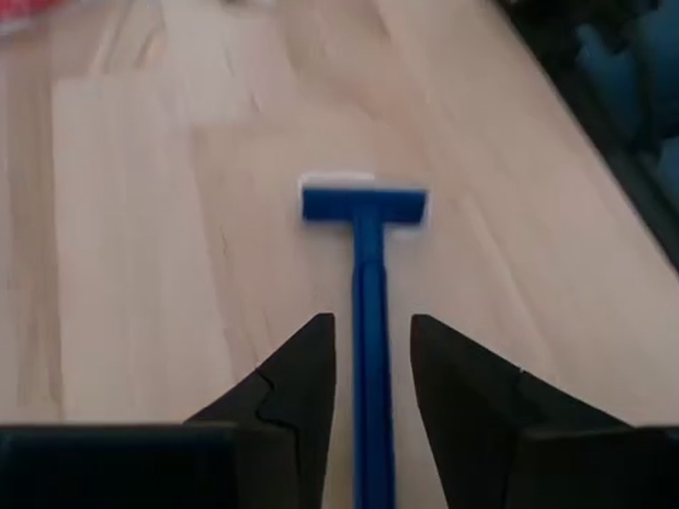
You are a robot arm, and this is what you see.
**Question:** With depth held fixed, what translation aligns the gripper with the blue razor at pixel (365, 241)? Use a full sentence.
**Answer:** Along its own axes, the gripper should go toward the blue razor at pixel (365, 241) by 1 mm left and 13 mm up.

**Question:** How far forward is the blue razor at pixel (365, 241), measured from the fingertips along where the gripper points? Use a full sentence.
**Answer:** In the pointing direction, the distance still to close between the jaws and the blue razor at pixel (365, 241) is 35 mm.

